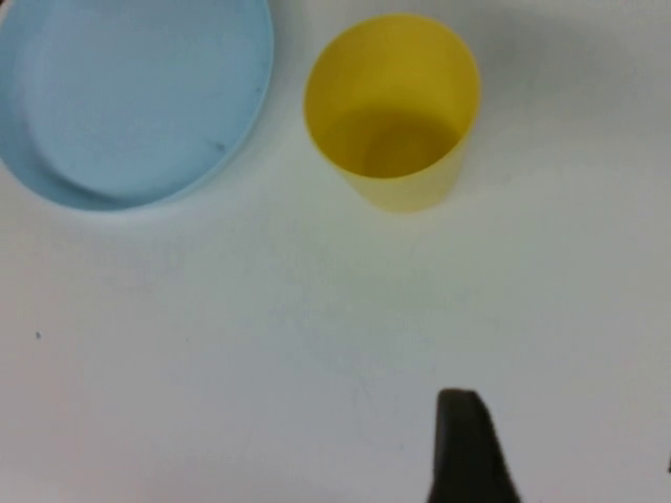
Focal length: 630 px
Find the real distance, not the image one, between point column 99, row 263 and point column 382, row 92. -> 7.7 in
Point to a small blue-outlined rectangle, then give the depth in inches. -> can't see any small blue-outlined rectangle
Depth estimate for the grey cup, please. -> grey cup not visible
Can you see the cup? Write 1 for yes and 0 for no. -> 1
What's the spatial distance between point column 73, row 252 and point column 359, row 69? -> 8.2 in
